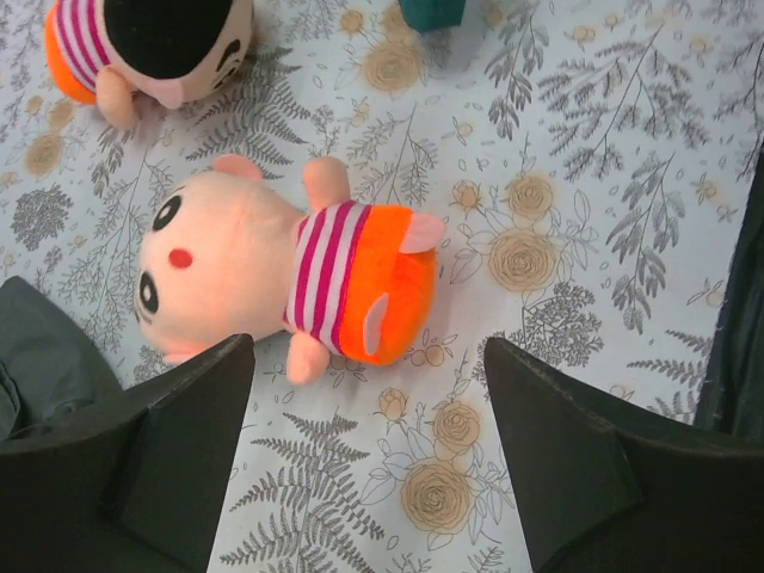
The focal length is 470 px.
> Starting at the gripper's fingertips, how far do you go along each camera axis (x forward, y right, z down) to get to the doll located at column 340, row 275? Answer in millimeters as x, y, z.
[83, -14, -26]
